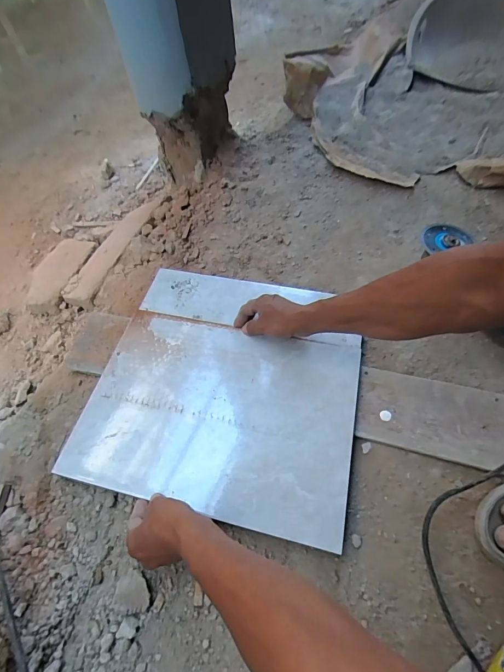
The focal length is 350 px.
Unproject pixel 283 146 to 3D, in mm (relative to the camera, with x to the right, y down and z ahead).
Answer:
(85, -505, 924)

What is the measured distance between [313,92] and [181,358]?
0.85m

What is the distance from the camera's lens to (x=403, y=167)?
0.83 metres

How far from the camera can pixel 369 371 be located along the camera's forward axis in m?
0.56

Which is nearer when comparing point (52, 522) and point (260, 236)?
point (52, 522)

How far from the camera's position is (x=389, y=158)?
0.85m

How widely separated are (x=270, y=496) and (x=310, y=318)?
0.789ft

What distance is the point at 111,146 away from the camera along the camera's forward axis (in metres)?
1.19

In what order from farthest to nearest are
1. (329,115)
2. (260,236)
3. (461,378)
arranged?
(329,115), (260,236), (461,378)

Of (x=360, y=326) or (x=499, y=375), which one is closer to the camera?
(x=360, y=326)

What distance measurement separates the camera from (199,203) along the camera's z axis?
0.81 m

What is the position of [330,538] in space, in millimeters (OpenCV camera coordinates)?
(95, 245, 422)

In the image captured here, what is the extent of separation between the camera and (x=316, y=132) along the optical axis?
910mm

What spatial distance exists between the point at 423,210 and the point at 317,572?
2.378 ft

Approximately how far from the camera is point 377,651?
21.7 cm

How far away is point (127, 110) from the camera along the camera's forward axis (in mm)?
1326

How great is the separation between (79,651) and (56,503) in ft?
0.57

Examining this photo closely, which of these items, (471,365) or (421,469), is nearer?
(421,469)

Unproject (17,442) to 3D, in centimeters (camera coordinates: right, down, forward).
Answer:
(-36.8, 16.8, 54.6)

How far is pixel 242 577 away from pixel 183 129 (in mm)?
816

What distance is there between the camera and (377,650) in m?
0.22

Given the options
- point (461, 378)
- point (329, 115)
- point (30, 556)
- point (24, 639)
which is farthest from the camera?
point (329, 115)

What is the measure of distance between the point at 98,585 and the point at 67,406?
26.2 cm
